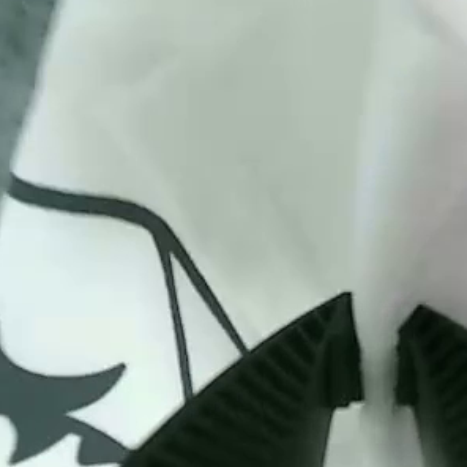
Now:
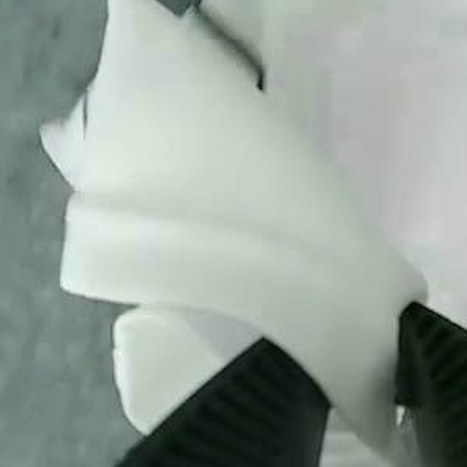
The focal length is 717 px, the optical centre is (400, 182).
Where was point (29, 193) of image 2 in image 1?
out of view
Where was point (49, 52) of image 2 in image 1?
out of view
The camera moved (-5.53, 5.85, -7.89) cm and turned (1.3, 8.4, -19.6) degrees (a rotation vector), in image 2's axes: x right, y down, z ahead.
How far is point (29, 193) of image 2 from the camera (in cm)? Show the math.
Match in image 1: out of view, so can't triangulate
Estimated depth: about 22.4 cm
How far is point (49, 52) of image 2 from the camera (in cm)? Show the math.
Match in image 1: out of view, so can't triangulate
Estimated depth: about 20.8 cm
